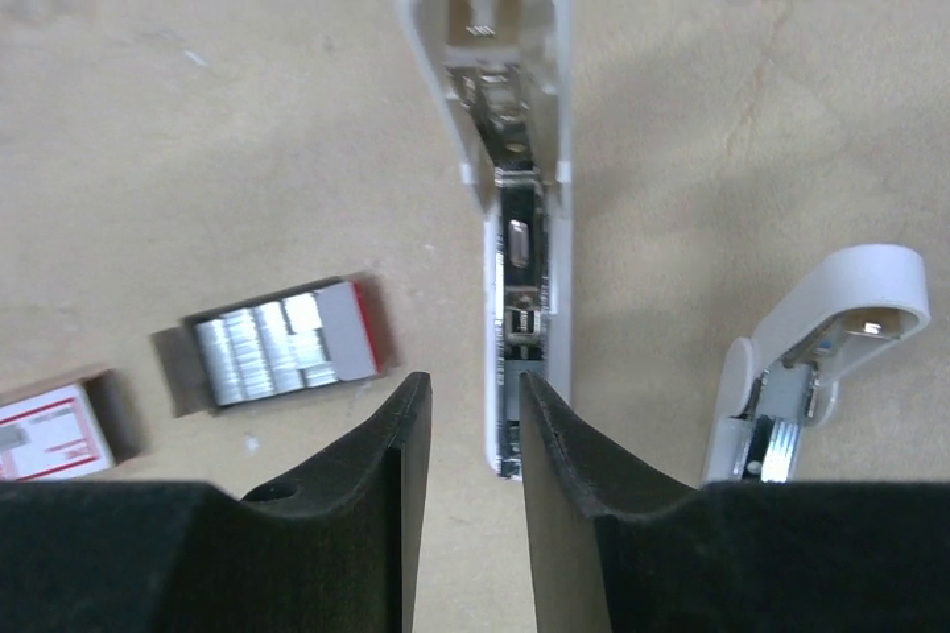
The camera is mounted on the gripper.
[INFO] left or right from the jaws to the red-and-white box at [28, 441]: left
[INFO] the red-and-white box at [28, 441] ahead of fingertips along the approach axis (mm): 26
